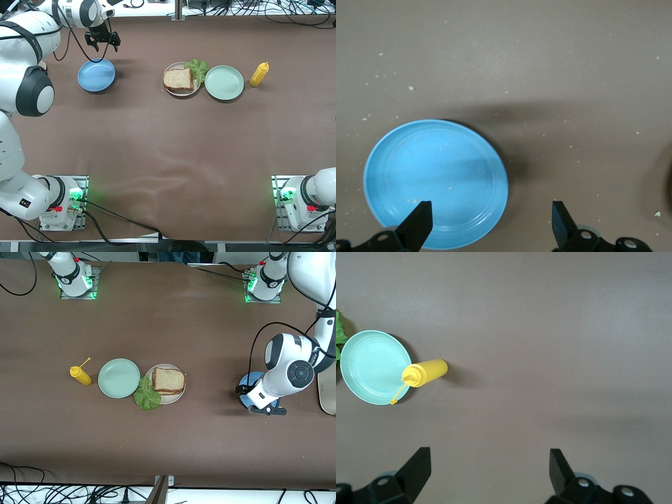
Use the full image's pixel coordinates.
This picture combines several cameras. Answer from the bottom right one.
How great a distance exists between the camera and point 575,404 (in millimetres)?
536

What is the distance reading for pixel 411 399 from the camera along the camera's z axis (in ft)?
1.880

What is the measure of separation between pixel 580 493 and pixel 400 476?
97 mm

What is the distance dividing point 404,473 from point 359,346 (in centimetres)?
56.8

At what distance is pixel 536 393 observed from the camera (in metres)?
0.538

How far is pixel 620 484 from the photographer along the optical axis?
0.568m

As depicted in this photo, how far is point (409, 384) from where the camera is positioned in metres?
0.406

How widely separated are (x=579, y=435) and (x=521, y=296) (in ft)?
1.290

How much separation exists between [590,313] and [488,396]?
0.331 metres

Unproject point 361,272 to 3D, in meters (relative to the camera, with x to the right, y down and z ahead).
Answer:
(-0.370, -0.273, 0.518)

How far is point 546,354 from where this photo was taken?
51.7 cm

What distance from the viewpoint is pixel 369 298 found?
0.530 m

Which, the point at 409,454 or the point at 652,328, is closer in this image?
the point at 652,328

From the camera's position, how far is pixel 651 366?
0.502 metres

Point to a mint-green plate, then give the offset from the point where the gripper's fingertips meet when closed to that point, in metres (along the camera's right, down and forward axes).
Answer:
(373,367), offset (-0.358, -0.091, 0.397)

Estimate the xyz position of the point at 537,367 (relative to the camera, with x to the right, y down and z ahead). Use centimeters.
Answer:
(8.4, -2.9, 52.5)

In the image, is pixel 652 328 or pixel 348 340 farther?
pixel 348 340

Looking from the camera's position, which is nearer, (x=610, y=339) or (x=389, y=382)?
(x=610, y=339)

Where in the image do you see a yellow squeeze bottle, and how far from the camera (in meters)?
(426,372), 0.416 meters
